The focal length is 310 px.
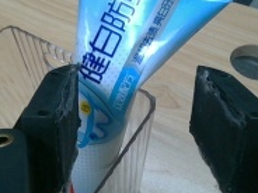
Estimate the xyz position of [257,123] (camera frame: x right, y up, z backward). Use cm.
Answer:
(3.0, -0.6, -7.3)

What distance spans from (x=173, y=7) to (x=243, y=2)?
142.0 centimetres

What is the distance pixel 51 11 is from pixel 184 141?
234 millimetres

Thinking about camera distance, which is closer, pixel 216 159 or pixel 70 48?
pixel 216 159

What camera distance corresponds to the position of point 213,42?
1.095ft

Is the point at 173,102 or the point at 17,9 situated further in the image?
the point at 17,9

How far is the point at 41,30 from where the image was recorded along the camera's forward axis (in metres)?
0.356

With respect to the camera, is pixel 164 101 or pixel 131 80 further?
pixel 164 101

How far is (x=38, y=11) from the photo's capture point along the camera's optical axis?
1.236 ft

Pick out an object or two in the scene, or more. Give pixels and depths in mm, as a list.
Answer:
- upright toothpaste tube (144, 17): 106 mm

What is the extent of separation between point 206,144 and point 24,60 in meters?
0.151

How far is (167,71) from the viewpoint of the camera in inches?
12.22

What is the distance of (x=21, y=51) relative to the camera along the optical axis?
19.7 centimetres

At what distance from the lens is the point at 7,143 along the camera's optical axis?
0.066 meters

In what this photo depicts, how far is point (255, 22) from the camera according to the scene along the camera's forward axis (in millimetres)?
351

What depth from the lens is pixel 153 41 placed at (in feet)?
0.346

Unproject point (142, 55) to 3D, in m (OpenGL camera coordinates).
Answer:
(0.004, 0.014, -0.105)

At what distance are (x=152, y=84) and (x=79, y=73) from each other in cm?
20.9
